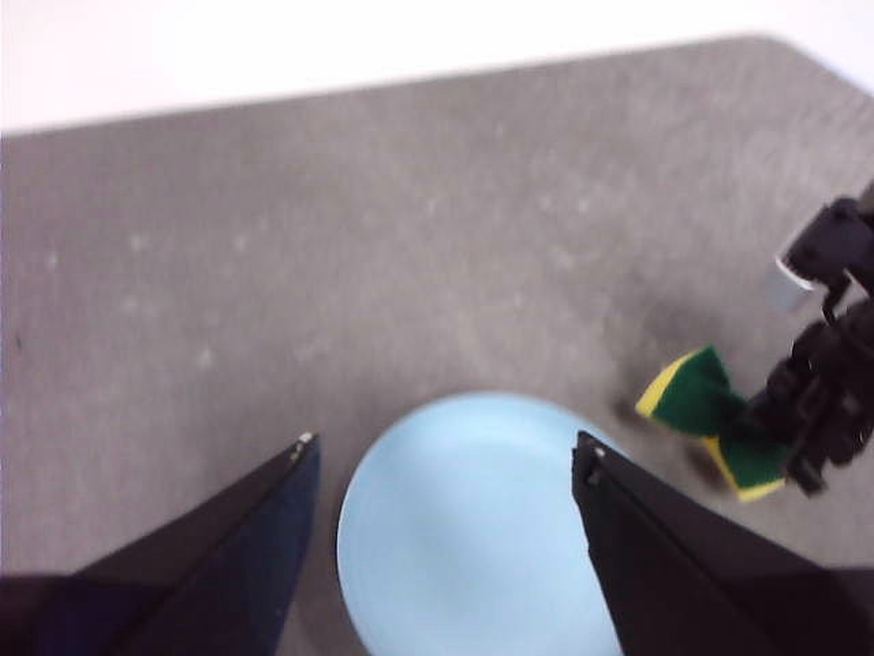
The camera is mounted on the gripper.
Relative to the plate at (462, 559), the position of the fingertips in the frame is higher.
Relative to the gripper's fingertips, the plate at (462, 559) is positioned 0.9 centimetres right, 19.6 centimetres down and 19.5 centimetres forward.
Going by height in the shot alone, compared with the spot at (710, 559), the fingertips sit higher.
